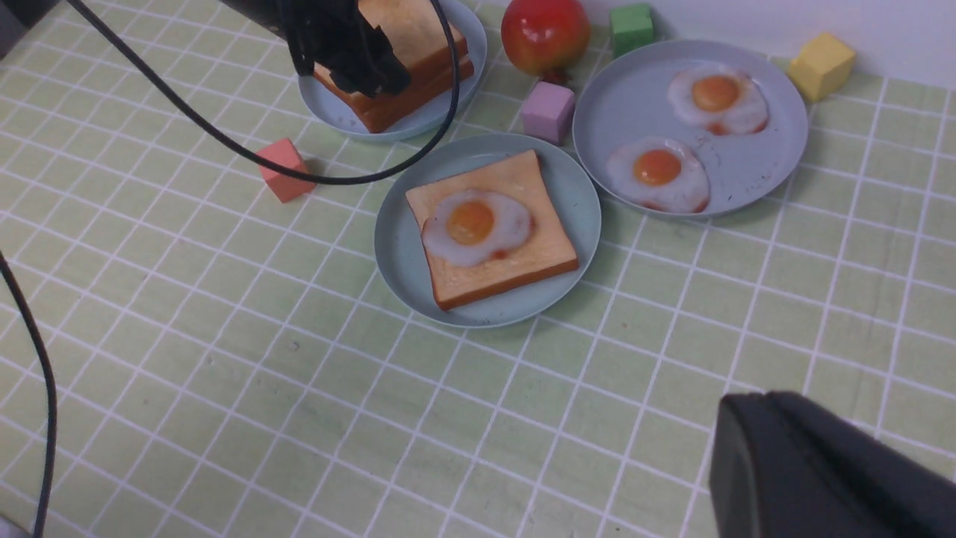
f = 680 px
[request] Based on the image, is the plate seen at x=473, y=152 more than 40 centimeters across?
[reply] no
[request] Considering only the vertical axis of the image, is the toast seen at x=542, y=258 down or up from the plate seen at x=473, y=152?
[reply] down
